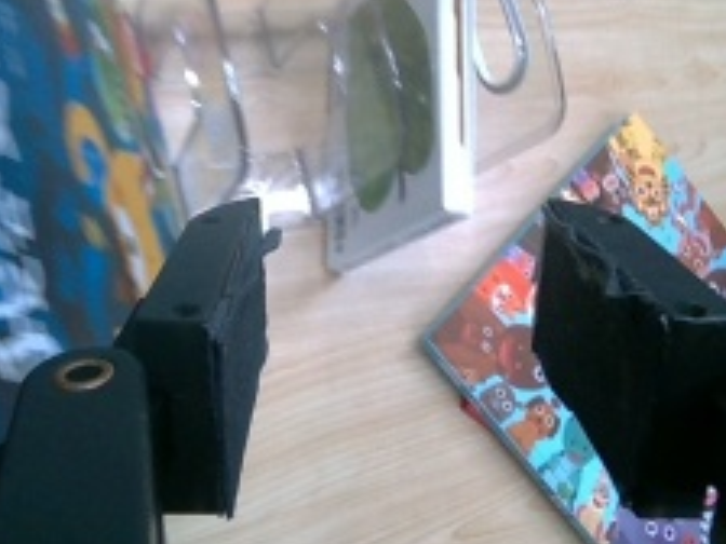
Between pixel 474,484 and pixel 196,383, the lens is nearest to pixel 196,383.
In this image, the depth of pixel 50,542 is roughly 5.1 centimeters.
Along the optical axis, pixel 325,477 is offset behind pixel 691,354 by 33.2 centimeters.
